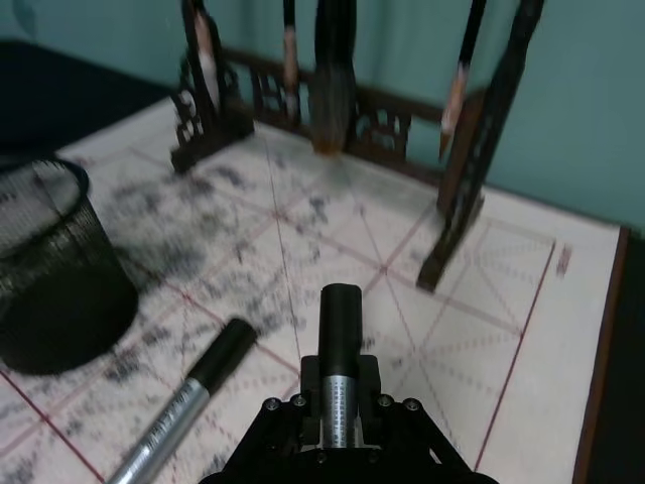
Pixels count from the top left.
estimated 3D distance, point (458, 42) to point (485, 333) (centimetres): 23
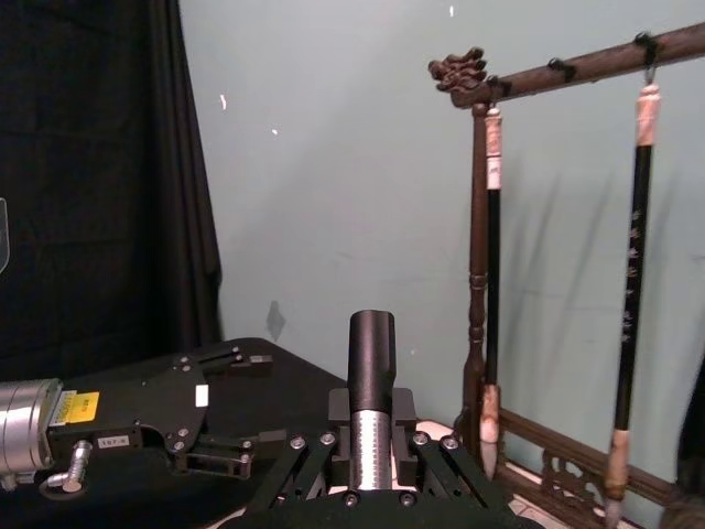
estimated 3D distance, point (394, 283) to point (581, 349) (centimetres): 23
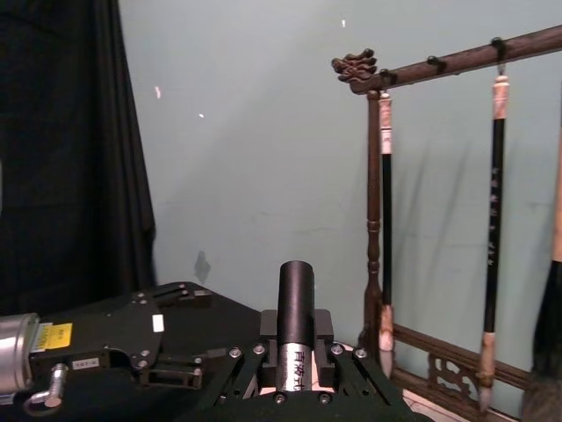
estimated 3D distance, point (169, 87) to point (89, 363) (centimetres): 64
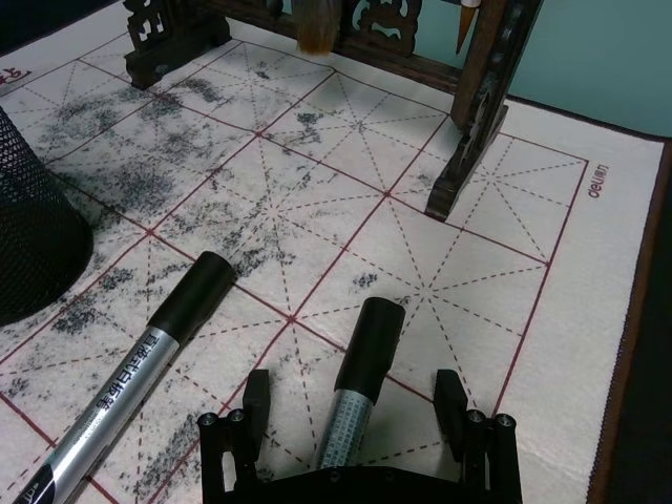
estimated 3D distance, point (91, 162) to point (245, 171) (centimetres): 10
